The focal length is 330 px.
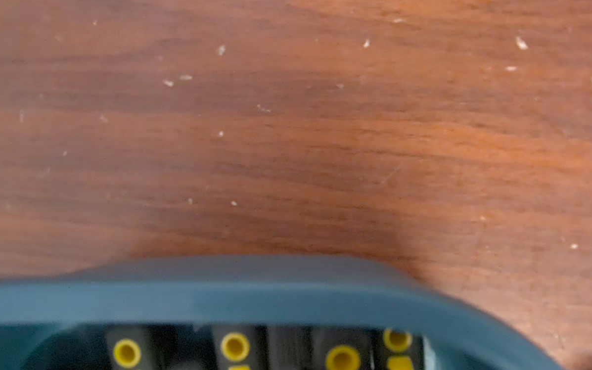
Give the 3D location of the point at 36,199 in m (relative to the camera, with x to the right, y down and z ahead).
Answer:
(-0.088, 0.005, 0.127)

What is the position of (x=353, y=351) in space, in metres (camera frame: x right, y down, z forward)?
(0.015, 0.039, 0.082)

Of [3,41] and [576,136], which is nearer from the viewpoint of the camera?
[576,136]

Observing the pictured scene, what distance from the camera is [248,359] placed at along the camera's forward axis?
0.321ft

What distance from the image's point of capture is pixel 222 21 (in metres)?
0.114

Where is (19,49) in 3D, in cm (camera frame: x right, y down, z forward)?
(-9.2, -4.3, 12.5)

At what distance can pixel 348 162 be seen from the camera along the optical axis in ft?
0.365

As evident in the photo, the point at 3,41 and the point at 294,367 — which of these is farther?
the point at 3,41

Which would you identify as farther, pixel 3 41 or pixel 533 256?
pixel 3 41

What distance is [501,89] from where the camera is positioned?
10.2 cm

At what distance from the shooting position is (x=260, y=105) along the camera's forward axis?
0.114 meters

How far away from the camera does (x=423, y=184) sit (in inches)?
4.25

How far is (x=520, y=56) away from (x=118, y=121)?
136 mm

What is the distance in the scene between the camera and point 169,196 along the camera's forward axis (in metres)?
0.121

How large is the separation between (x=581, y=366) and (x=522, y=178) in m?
0.065

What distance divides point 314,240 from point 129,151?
6.9 centimetres

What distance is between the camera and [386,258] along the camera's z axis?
0.365 ft

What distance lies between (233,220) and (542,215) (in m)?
0.105

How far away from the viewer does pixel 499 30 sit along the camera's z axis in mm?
101

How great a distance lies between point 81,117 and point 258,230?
7.0 centimetres

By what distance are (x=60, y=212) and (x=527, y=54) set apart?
16.6 cm
